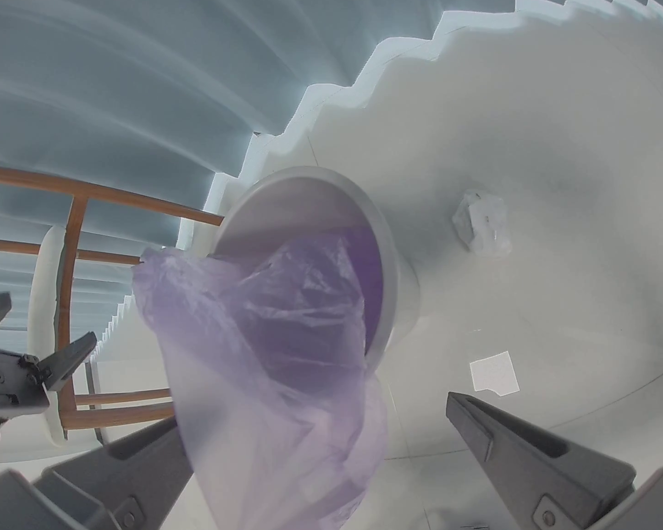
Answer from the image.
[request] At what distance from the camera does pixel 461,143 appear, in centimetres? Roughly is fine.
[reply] 36 centimetres.
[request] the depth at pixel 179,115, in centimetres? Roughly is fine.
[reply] About 45 centimetres from the camera.
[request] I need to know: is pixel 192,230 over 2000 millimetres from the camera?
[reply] No.
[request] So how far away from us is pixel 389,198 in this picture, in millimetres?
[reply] Roughly 422 millimetres from the viewpoint.
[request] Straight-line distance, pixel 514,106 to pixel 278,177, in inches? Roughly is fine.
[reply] Roughly 17 inches in a straight line.
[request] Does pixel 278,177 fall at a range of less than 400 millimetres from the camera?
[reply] Yes.
